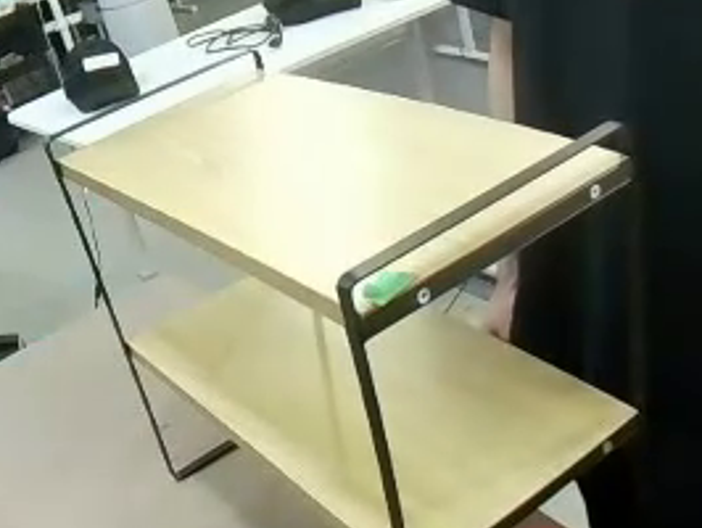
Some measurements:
**Question:** Can you tell how far the surface at (x=159, y=138) is from the camera?
**Answer:** Approx. 75.3 cm.

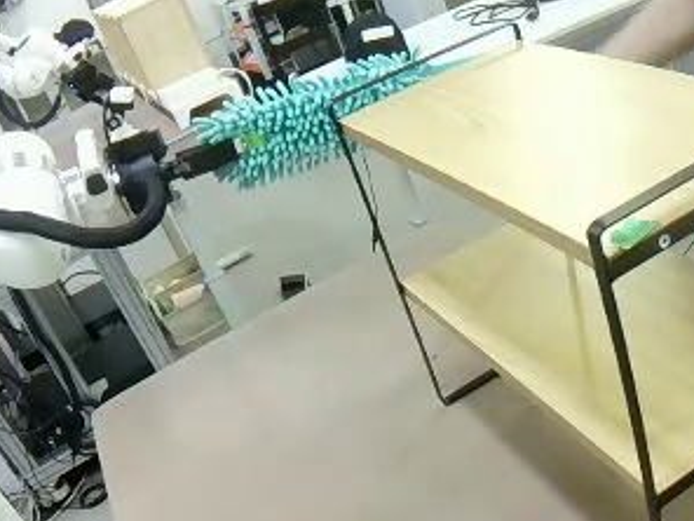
**Question:** Can you tell how far the surface at (x=280, y=120) is from the camera?
**Answer:** Approx. 94.0 cm.

